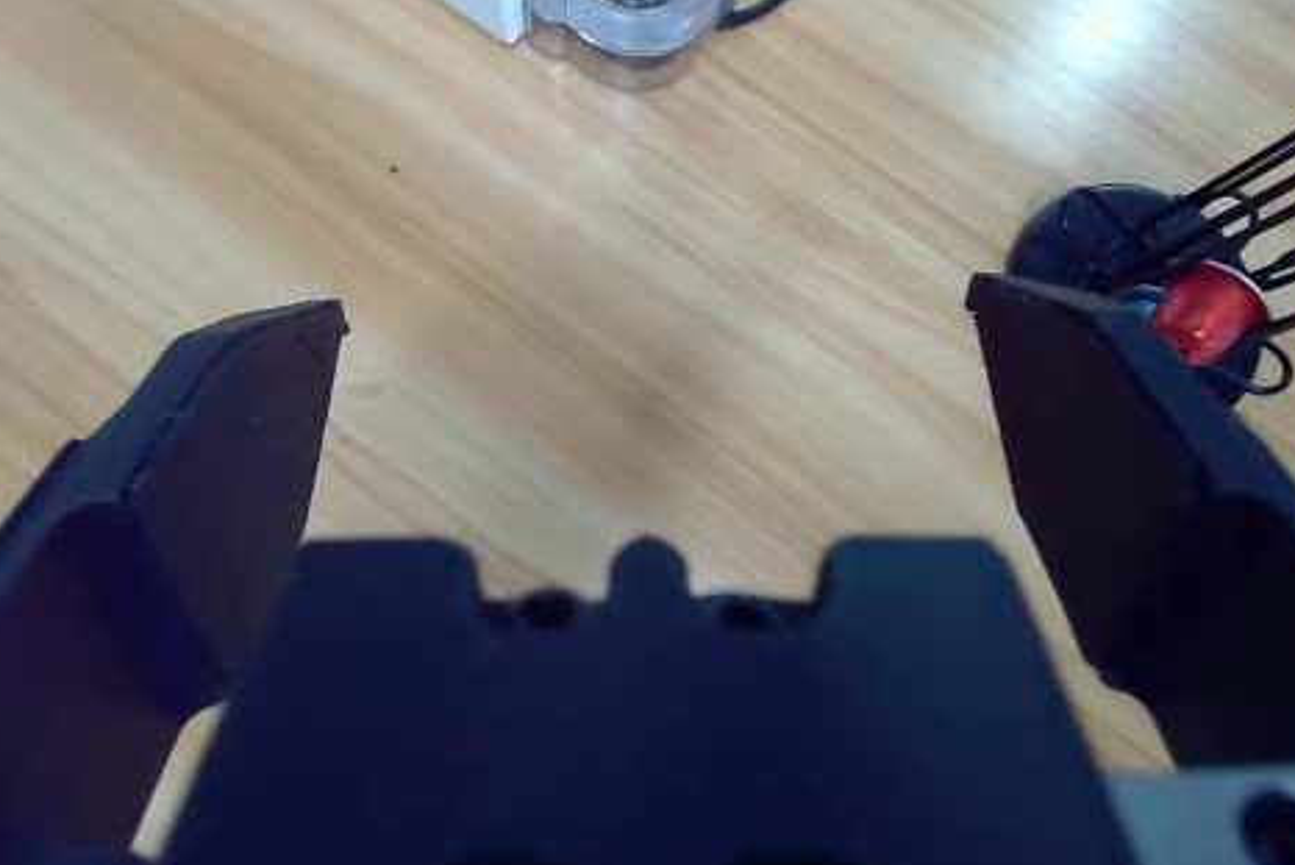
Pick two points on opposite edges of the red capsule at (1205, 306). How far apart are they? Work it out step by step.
Actual size ≈ 2.9 cm
Edges: (1179, 275), (1237, 343)
Size in pixels = √((1237 - 1179)² + (343 - 275)²) = 89 px
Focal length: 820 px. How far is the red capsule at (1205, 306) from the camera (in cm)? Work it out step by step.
Depth = focal length × actual size / size in pixels = 820 × 2.9 / 89 = 26.7 cm
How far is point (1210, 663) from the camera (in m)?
0.074
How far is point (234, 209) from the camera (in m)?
0.328
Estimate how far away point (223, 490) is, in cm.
8.6
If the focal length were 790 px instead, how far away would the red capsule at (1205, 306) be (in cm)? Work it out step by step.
Depth = focal length × actual size / size in pixels = 790 × 2.9 / 89 = 25.7 cm
